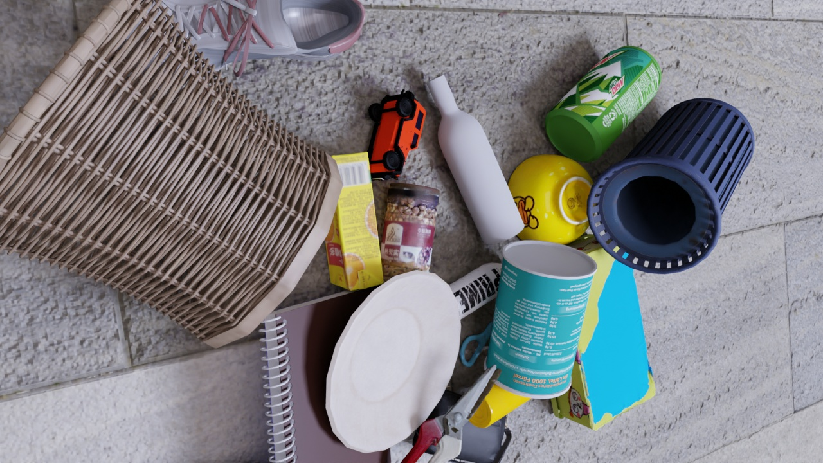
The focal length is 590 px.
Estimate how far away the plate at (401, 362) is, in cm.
59.9
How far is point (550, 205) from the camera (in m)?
0.69
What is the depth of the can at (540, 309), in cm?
65.2
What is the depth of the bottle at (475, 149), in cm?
67.0
